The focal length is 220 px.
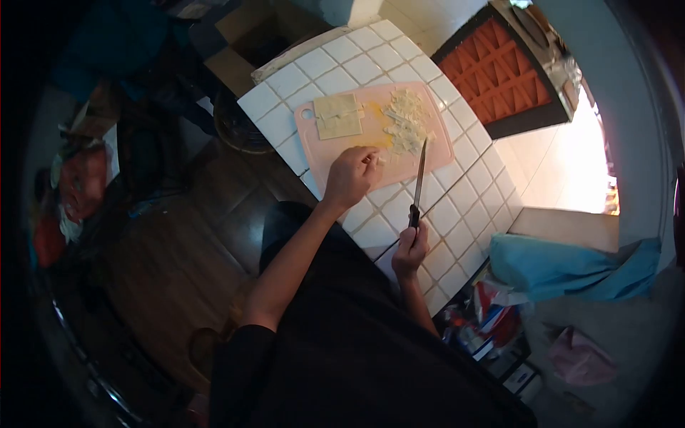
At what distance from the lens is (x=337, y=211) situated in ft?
1.30

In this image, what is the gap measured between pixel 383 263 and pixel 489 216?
34.8cm

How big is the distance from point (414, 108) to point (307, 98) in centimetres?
25.7

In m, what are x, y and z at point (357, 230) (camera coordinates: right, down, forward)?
(0.002, 0.033, 0.487)

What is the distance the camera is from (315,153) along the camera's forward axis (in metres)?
0.45

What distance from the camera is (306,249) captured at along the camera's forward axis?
369 millimetres

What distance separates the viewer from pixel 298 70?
43.2cm

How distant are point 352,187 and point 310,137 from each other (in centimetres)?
15.6

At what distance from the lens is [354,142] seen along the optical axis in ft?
1.51

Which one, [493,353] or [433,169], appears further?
[493,353]

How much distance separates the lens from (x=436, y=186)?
0.51 meters

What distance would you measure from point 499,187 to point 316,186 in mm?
527

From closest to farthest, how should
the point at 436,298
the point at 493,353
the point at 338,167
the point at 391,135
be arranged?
the point at 338,167, the point at 391,135, the point at 436,298, the point at 493,353

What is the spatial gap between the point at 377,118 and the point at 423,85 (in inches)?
7.04

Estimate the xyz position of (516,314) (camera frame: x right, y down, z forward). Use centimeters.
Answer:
(75.0, 46.5, 75.2)

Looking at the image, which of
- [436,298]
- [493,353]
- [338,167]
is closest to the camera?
[338,167]

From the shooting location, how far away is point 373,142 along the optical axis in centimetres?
46.8

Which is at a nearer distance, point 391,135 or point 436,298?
point 391,135

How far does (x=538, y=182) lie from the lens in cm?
172.5

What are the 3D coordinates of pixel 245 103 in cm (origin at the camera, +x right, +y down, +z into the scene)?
(-25.8, -26.1, 41.5)

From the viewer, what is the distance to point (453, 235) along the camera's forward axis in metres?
0.54

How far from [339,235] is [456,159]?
1.169ft

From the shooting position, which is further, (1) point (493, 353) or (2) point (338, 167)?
(1) point (493, 353)
